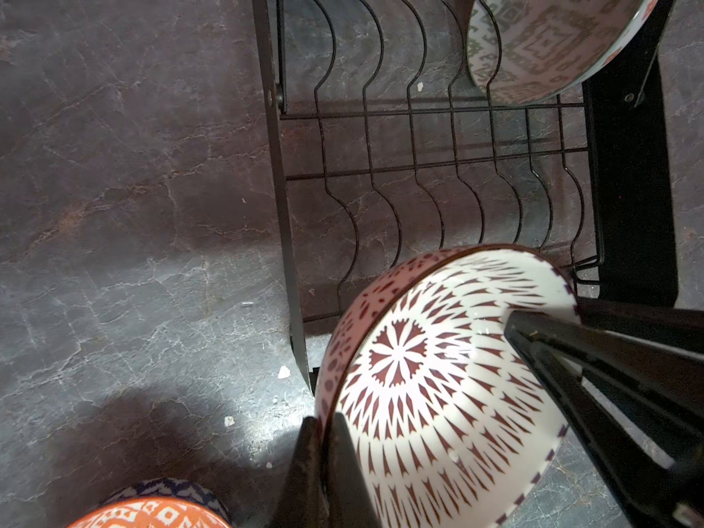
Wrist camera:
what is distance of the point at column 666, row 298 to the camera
I'd estimate 25.4 cm.
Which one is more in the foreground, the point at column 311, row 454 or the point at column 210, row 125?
The point at column 311, row 454 is nearer the lens.
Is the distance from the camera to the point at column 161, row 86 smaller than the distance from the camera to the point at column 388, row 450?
No.
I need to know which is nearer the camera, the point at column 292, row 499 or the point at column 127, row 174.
The point at column 292, row 499, I think.
